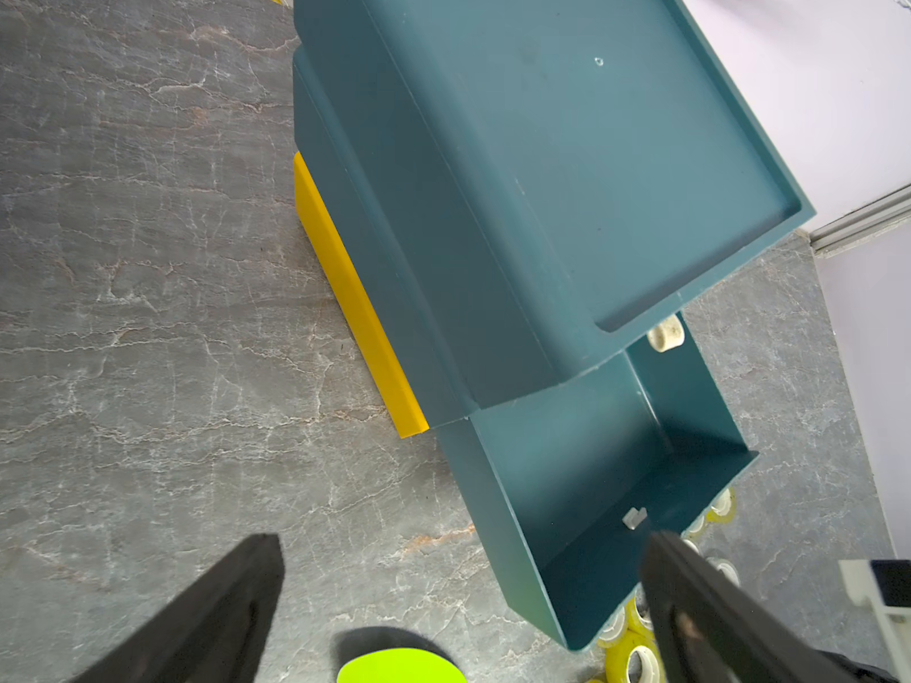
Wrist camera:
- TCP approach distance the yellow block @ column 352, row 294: 7.5 inches
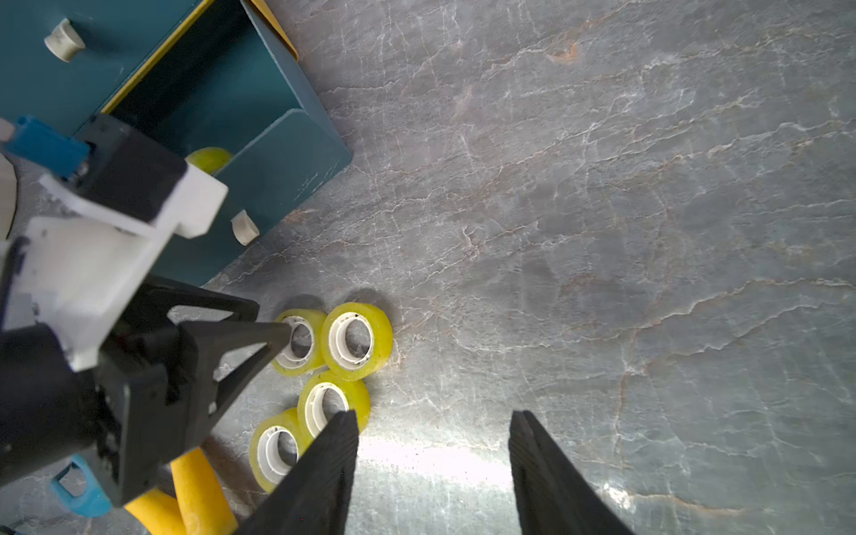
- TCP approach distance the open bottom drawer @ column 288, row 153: 5.8 inches
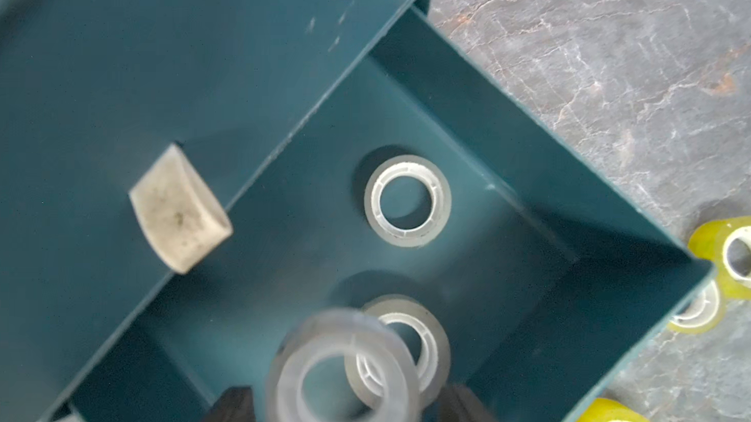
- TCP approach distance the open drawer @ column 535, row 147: 2.5 inches
